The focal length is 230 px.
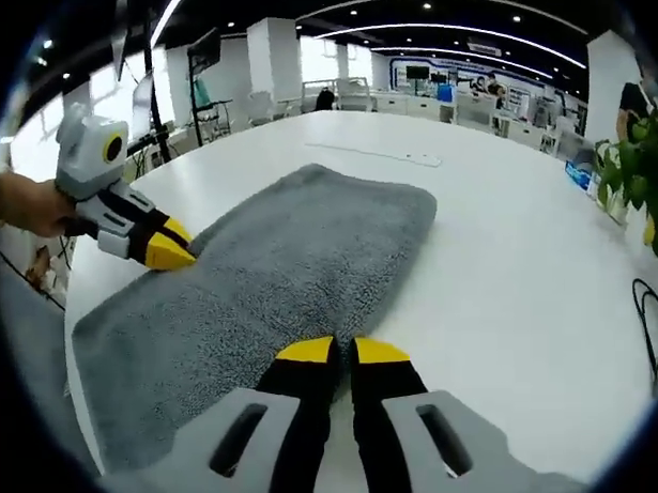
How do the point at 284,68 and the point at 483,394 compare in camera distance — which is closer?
the point at 483,394

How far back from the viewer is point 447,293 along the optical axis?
147mm

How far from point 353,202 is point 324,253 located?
2.88 inches

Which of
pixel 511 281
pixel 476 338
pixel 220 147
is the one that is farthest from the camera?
pixel 220 147

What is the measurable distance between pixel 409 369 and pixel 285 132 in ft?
2.30

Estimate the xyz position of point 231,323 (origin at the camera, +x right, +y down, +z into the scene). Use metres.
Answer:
(-0.060, 0.048, 0.126)

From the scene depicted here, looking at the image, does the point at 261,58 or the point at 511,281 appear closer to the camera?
the point at 511,281

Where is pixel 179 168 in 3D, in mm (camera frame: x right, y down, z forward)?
(-402, -203, 480)

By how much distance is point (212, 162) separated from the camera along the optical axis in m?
0.46

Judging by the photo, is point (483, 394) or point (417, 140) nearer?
point (483, 394)

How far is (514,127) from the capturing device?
1.47 metres

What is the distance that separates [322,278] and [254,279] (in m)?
0.05

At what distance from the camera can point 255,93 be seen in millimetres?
2856

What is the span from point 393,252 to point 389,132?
20.02 inches

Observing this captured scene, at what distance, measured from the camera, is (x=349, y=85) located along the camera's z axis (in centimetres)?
235.5

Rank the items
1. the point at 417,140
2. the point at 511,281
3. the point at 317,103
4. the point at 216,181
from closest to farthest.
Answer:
the point at 511,281 < the point at 216,181 < the point at 417,140 < the point at 317,103

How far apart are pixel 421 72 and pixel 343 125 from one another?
18.036 ft

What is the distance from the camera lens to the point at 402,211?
18.9 cm

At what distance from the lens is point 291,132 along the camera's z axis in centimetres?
61.9

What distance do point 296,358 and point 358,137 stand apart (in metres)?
0.52

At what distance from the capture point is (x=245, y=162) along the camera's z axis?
41.7 cm

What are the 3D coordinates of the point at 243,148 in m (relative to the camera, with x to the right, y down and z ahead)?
(-0.226, -0.255, 0.521)

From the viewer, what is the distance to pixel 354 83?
2325mm
